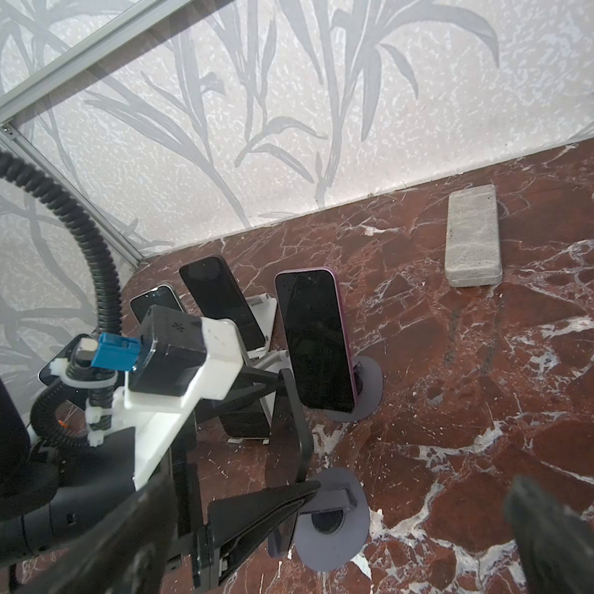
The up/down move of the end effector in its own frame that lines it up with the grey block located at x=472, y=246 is 4.9 cm down.
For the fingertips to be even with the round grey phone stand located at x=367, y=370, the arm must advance 28.0 cm.
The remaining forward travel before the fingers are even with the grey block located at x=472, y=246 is 35.9 cm.
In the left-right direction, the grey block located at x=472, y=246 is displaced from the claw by 17.3 cm to the right.
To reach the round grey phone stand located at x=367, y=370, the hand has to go right.
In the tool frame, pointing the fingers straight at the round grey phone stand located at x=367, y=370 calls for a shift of 3.4 cm to the right and 17.6 cm down.
